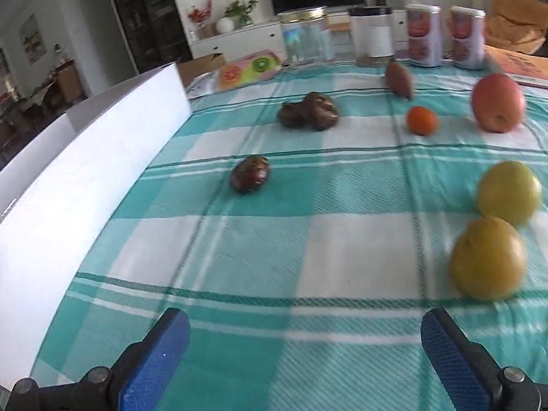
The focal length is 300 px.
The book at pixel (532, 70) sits 0.376 metres from the camera.
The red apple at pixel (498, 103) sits 0.252 metres from the camera.
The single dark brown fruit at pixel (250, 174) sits 0.257 metres from the camera.
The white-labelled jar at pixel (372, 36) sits 0.455 metres from the camera.
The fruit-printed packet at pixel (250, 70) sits 0.505 metres from the camera.
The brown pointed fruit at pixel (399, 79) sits 0.366 metres from the camera.
